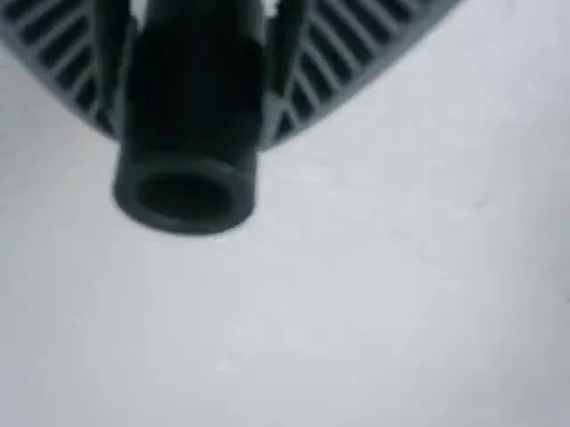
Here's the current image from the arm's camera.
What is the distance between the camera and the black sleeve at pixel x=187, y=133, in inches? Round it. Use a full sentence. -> The distance between the lens and the black sleeve at pixel x=187, y=133 is 4 in.
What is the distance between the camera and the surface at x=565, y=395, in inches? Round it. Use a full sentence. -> The distance between the lens and the surface at x=565, y=395 is 7 in.
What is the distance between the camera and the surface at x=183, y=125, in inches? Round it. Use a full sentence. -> The distance between the lens and the surface at x=183, y=125 is 4 in.
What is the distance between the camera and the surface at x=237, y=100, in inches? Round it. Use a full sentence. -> The distance between the lens and the surface at x=237, y=100 is 4 in.
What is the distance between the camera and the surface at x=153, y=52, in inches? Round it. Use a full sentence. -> The distance between the lens and the surface at x=153, y=52 is 4 in.
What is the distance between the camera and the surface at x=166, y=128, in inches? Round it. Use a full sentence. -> The distance between the lens and the surface at x=166, y=128 is 4 in.
